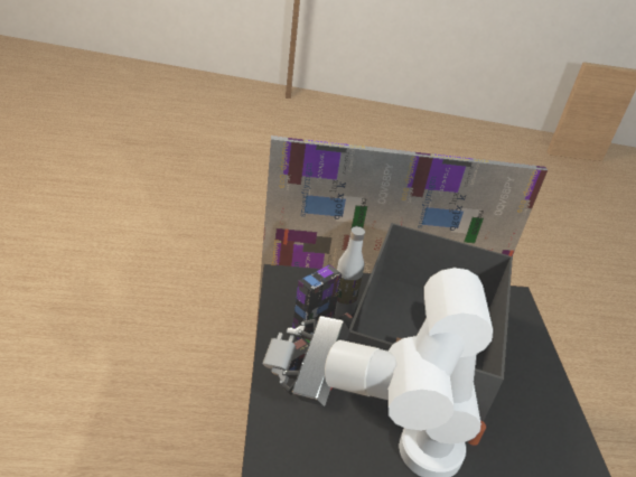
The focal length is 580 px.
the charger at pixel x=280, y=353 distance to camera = 0.95 m.
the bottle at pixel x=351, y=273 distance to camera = 1.30 m.
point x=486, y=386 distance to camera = 1.07 m.
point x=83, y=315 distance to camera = 2.14 m.
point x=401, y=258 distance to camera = 1.46 m.
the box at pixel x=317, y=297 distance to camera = 1.23 m.
